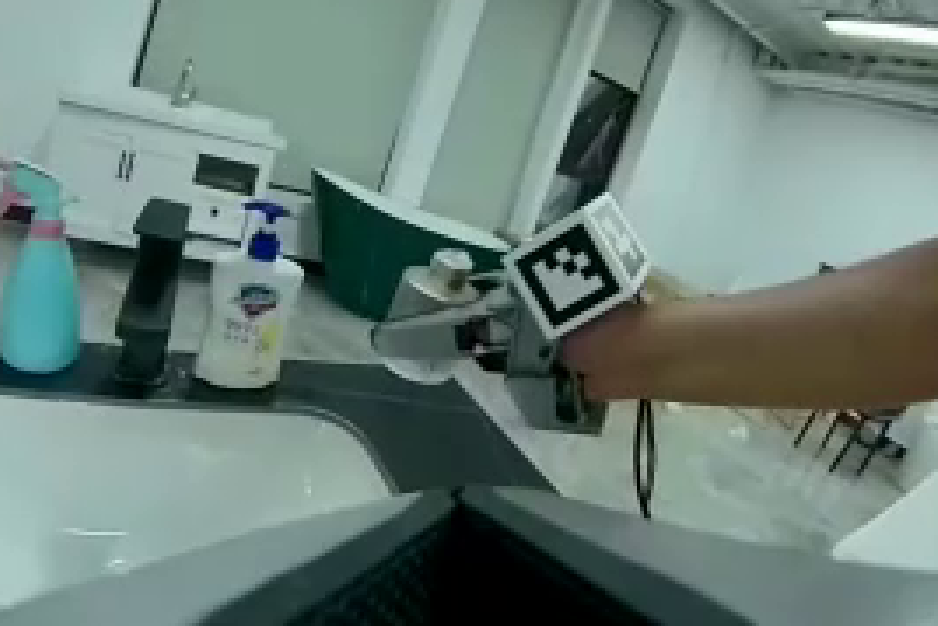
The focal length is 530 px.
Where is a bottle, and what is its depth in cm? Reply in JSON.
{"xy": [257, 281], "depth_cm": 50.4}
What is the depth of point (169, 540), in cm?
34.1
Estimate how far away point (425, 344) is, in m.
0.381
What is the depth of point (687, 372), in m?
0.330
